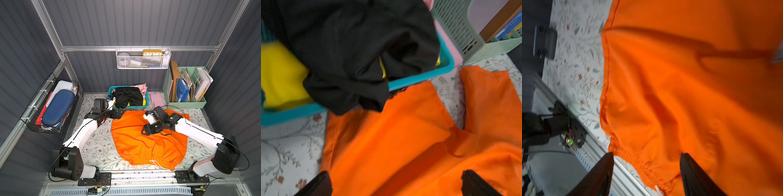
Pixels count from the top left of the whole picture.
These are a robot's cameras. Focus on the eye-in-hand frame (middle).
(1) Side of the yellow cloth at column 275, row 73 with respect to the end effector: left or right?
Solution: I'm going with left.
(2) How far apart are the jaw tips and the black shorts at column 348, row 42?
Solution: roughly 0.142m
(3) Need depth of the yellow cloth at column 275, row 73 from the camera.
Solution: That's 0.161m.
